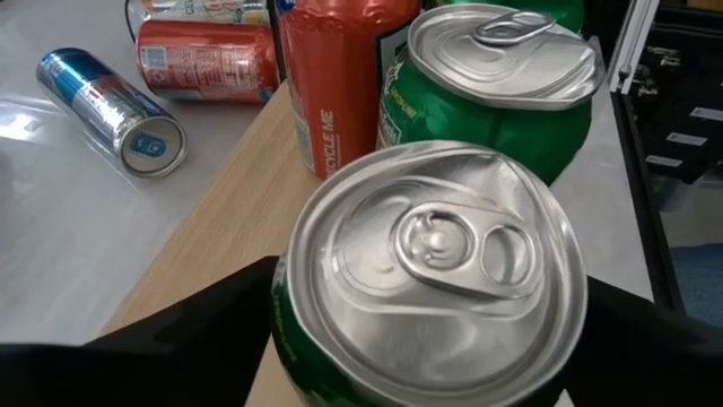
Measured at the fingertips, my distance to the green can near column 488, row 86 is six centimetres.
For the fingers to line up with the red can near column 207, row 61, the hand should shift fourteen centimetres to the left.
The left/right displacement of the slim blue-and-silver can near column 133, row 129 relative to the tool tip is seventeen centimetres to the left.
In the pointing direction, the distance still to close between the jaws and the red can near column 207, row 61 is twenty-two centimetres.
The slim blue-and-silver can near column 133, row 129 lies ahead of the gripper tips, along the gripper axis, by sixteen centimetres.
